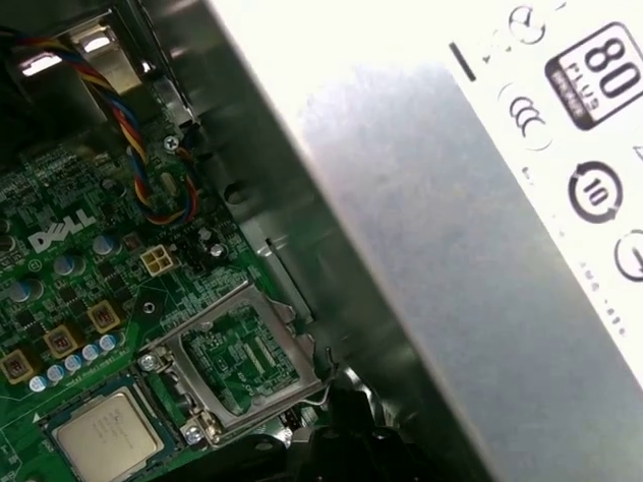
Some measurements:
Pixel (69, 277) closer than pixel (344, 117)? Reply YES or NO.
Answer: NO
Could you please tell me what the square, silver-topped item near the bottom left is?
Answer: It is a computer processor.
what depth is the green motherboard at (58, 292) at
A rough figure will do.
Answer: 16 cm
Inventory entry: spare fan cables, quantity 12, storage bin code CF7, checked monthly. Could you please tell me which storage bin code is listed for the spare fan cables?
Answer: The storage bin code listed is CF7.
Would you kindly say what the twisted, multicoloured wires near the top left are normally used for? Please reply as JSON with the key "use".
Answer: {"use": "carrying electrical power or signals between components"}
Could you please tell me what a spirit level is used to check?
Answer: A spirit level is used to check whether a surface is perfectly horizontal or vertical.
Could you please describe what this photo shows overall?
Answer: The photo looks into an open desktop computer, with a green Dell motherboard on the left and a processor near the bottom. A large silver metal box with a white printed label fills much of the right side. Dark gripper parts reach in from the bottom edge.
